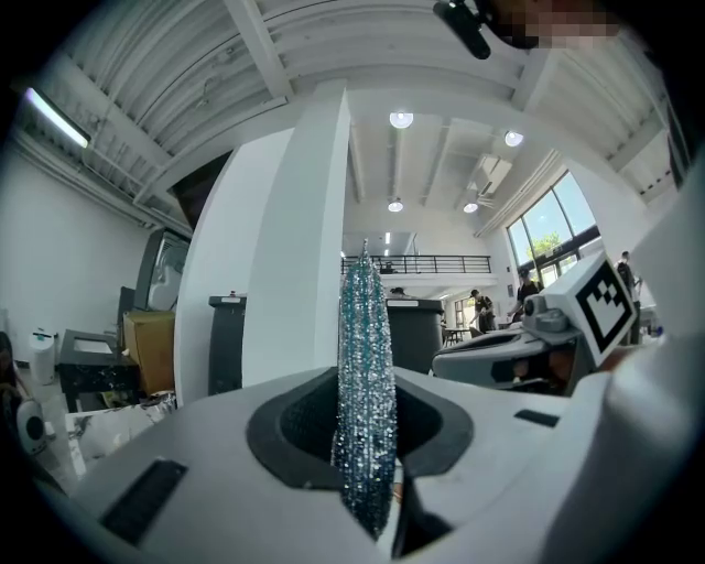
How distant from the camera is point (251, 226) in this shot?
1.331 m

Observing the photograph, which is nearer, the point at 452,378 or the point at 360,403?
the point at 360,403

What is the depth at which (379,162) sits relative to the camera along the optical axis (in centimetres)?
503.9

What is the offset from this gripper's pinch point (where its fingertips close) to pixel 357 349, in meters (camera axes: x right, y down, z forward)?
(-0.006, -0.021, -0.035)

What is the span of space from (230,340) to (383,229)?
646.7cm

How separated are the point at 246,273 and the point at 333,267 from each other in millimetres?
1124

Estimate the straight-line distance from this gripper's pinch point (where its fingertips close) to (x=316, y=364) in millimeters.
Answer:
319

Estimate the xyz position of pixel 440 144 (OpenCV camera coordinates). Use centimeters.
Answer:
(258.9, -412.0, 380.8)

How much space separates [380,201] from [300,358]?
718.6cm

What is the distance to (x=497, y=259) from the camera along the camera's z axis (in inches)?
192.82

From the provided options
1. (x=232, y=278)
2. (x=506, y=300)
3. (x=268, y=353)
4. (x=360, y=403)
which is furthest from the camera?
(x=506, y=300)

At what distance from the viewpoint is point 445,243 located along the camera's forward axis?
5.974 metres

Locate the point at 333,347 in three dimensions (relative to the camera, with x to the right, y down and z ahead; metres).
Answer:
(-0.070, 0.223, 0.527)

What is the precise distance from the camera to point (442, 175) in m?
4.833

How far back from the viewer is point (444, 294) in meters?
6.165

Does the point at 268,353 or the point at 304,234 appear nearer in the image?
the point at 268,353

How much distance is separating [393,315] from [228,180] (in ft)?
5.351

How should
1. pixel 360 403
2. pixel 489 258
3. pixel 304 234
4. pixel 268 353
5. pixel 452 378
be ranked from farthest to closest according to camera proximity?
pixel 489 258, pixel 304 234, pixel 268 353, pixel 452 378, pixel 360 403

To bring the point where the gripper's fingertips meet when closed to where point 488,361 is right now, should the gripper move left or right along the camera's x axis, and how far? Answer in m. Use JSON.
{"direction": "right", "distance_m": 0.100}

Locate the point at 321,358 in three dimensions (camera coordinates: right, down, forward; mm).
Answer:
(-87, 205, 407)

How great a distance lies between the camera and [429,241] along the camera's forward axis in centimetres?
612.0

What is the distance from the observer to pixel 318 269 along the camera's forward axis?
41.2 cm

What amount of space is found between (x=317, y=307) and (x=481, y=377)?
1.155 feet

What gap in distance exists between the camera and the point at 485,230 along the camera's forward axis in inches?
206.11

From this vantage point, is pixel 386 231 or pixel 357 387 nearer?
pixel 357 387

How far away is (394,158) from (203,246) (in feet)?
19.809

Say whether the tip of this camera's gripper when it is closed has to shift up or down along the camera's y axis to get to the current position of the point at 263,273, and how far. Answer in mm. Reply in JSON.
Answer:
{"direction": "up", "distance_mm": 74}
